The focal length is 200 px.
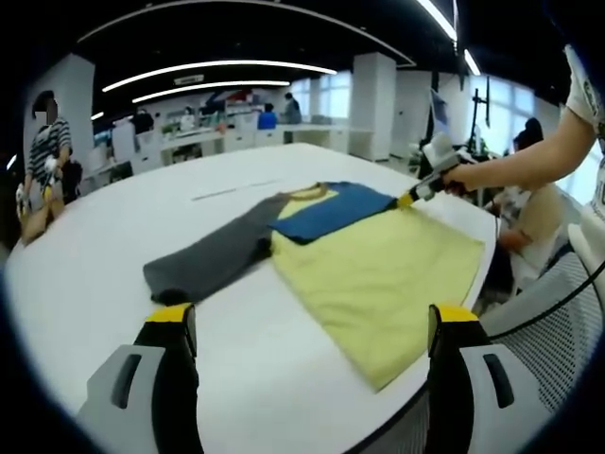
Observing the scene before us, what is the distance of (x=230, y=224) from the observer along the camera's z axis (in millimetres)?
361

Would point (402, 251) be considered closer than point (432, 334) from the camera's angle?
No

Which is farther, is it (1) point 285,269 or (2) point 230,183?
(2) point 230,183

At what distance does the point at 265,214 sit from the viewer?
397 millimetres

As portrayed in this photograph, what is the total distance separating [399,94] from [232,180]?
518.7 cm

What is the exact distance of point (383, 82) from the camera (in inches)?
135.40

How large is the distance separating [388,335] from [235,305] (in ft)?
0.579

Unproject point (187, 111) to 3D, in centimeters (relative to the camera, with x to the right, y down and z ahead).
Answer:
(-359.0, -325.2, 434.9)

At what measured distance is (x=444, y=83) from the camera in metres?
2.937

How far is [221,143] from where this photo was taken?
2234 mm

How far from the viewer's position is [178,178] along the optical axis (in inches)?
25.14

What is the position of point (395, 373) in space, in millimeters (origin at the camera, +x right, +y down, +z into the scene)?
(81, 144, 140)

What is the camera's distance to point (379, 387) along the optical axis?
0.424 ft

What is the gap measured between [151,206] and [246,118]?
229.4cm

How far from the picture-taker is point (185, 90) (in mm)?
4026

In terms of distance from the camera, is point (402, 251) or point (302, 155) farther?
point (302, 155)

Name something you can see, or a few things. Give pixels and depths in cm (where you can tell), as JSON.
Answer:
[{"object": "grey sleeve", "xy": [213, 263], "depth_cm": 26.4}, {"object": "T-shirt", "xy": [378, 265], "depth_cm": 27.8}, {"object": "white bench", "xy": [95, 284]}]

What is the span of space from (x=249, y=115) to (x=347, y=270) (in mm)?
2635
